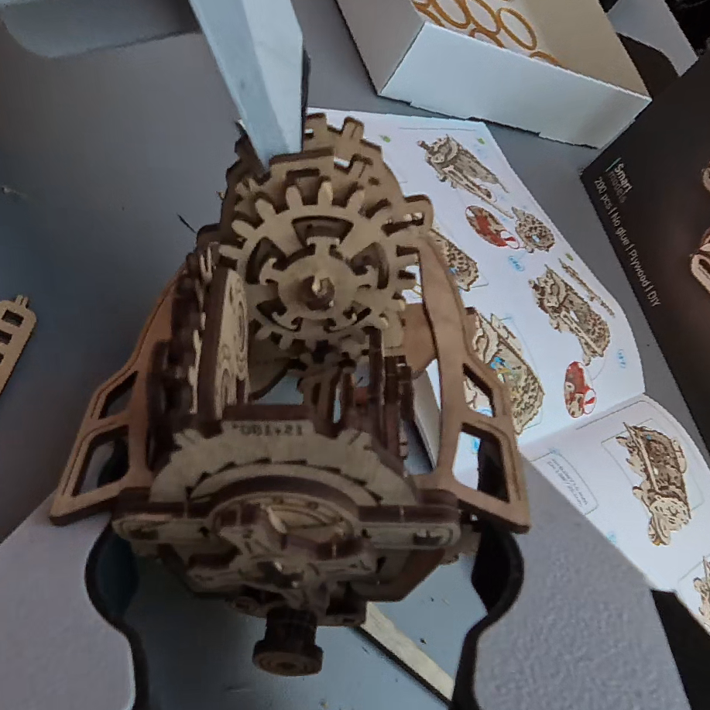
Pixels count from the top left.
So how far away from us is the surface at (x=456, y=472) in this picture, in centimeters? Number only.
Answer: 20
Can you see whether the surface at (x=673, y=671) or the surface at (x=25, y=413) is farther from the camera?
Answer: surface at (x=25, y=413)
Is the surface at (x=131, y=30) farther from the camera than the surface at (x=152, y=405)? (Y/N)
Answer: Y
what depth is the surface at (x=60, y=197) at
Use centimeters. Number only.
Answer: 18
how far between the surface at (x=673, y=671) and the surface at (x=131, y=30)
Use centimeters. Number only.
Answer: 16
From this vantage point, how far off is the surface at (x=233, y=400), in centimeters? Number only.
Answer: 11
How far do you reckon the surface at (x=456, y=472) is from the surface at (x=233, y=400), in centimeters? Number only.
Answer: 11
